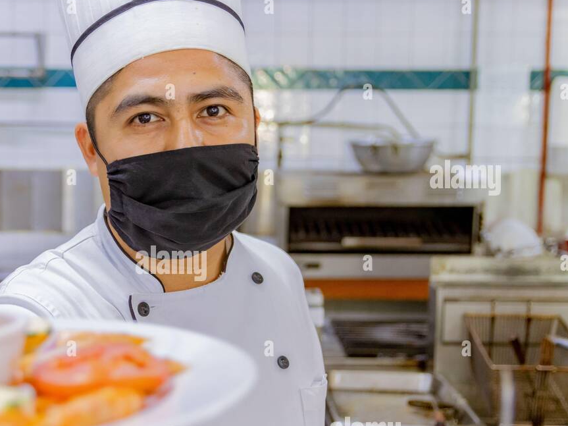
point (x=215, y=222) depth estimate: 108.6 cm
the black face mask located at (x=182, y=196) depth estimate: 107.6 cm
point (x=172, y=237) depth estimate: 108.7 cm
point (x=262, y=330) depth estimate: 118.2 cm
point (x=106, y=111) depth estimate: 110.7 cm
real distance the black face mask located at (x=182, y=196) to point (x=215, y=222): 4.0 cm
